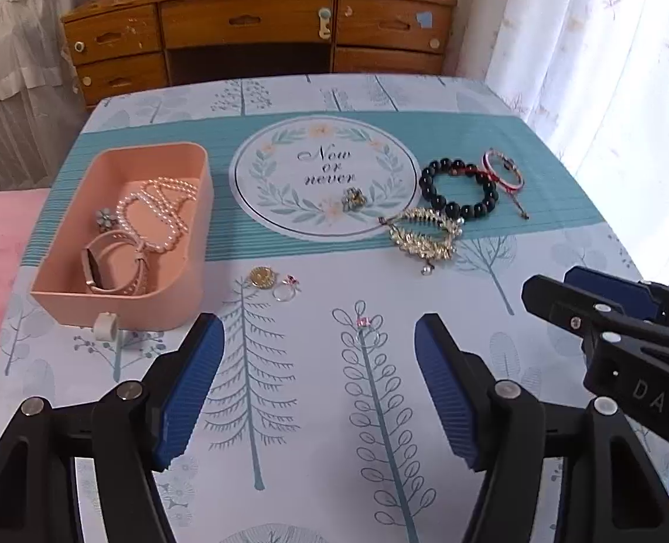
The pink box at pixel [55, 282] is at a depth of 23.4 centimetres.
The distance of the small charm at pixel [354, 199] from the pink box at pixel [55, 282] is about 28.5 centimetres.
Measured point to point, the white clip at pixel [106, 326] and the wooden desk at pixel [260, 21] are 92.6 centimetres apart.
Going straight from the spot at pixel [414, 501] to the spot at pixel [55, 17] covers 142.5 centimetres.
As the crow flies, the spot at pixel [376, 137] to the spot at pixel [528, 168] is 20.7 centimetres.
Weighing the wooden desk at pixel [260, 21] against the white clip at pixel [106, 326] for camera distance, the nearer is the white clip.
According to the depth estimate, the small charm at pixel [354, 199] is 34.0 centimetres from the camera.
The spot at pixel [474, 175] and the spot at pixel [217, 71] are 88.0 centimetres apart.
